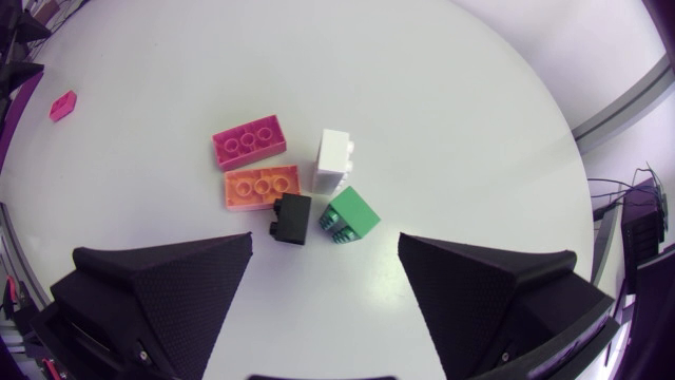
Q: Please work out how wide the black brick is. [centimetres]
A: It's about 2 cm across.
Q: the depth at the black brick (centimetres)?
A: Close to 15 cm.
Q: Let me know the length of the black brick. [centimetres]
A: I'd say 3 cm.
